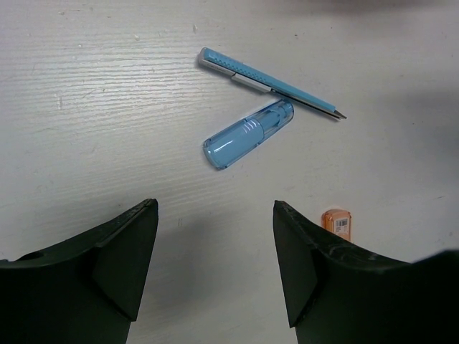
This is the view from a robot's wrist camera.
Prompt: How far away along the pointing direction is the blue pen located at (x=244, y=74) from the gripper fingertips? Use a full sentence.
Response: The forward offset of the blue pen located at (x=244, y=74) from the gripper's fingertips along the gripper's pointing direction is 117 mm.

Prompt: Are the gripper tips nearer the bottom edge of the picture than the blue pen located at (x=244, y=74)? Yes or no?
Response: Yes.

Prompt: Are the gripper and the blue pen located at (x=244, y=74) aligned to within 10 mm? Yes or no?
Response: no

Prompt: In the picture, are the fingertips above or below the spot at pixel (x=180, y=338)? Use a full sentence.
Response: In the picture, the fingertips are above the spot at pixel (x=180, y=338).

